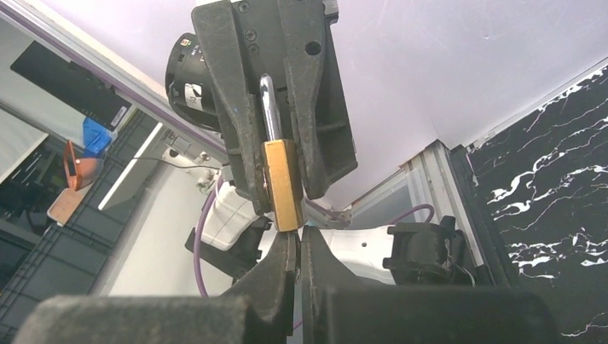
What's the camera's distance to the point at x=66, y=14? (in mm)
Looks like 607 mm.
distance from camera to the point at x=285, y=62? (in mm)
It's 178 mm away.
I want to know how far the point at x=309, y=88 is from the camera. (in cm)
That's 16.2 cm.
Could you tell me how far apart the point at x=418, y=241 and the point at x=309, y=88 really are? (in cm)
My estimate is 33.2 cm.
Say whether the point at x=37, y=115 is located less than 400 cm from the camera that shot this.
Yes
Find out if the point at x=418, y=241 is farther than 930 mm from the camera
No
